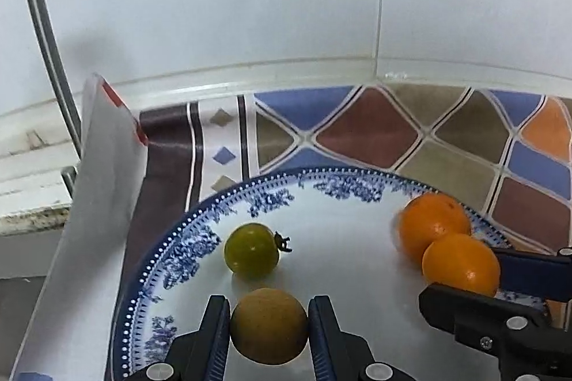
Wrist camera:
How wide is the small green tomato, for grasping purposes?
Best guess: 2.8 centimetres.
Calculate the distance from the white sheet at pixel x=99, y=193 to the brown round fruit at pixel x=269, y=326.
About 13.5 centimetres.
How far is the small green tomato at pixel x=252, y=250 away from the blue-and-white plate at pixel x=180, y=240?
~4.6 centimetres
Can you tell me whether the blue-and-white plate or the brown round fruit is closer to the camera?
Closer: the brown round fruit
